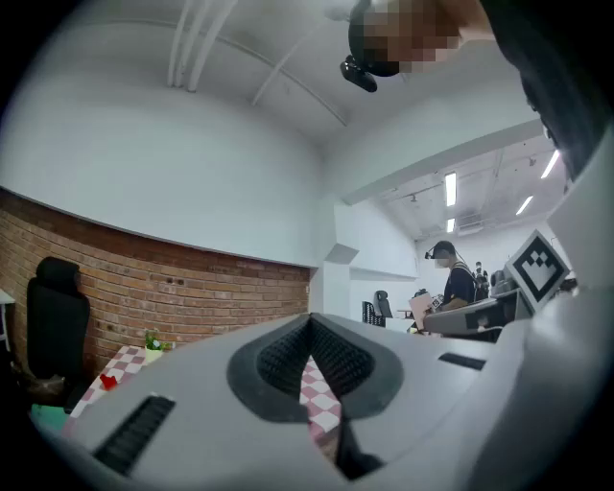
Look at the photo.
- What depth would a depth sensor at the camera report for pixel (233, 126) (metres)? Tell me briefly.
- Maybe 1.01 metres.
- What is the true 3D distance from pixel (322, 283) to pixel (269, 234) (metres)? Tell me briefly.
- approx 0.64 metres
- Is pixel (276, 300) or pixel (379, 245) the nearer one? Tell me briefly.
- Pixel (276, 300), it seems.
